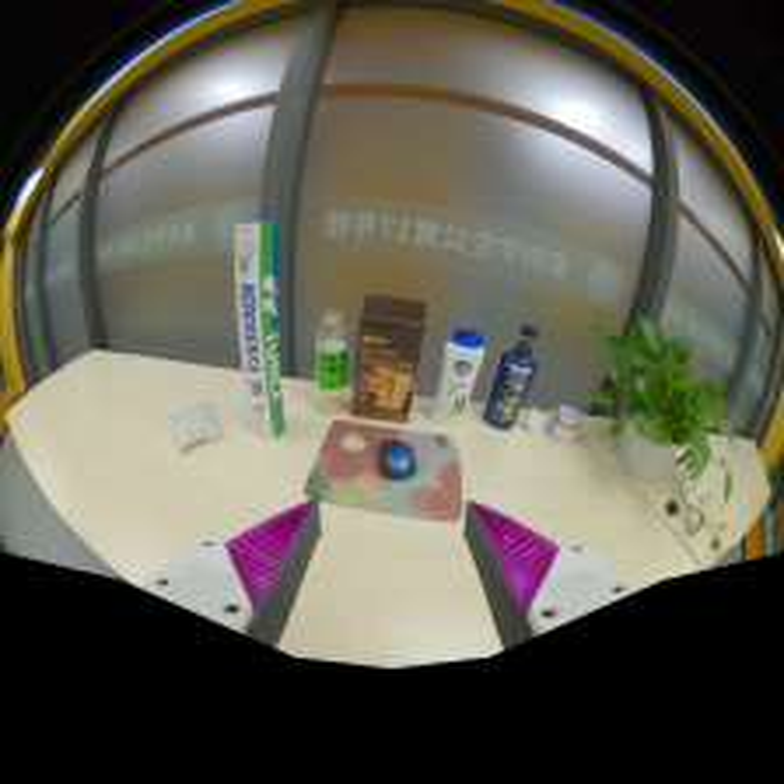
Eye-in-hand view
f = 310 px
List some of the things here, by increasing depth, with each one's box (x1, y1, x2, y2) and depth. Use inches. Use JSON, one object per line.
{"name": "shuttlecock tube", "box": [234, 220, 284, 441], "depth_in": 13.8}
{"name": "blue computer mouse", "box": [378, 438, 416, 480], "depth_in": 19.6}
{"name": "white tissue packet", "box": [168, 402, 224, 452], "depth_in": 19.9}
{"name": "colorful mouse pad", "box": [304, 420, 462, 522], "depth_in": 20.4}
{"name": "brown box", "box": [354, 294, 427, 424], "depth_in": 21.0}
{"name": "clear plastic bottle", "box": [315, 312, 346, 416], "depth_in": 22.2}
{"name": "white bottle", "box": [430, 329, 486, 424], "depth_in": 22.2}
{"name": "dark blue pump bottle", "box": [483, 322, 539, 430], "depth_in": 22.7}
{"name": "small white jar", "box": [546, 406, 581, 444], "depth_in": 23.7}

